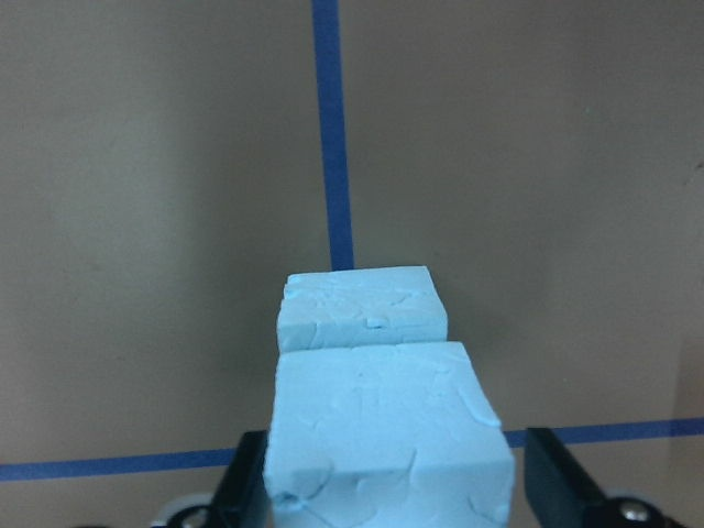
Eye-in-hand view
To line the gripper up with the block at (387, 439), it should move 0.4 centimeters left and 1.6 centimeters up.
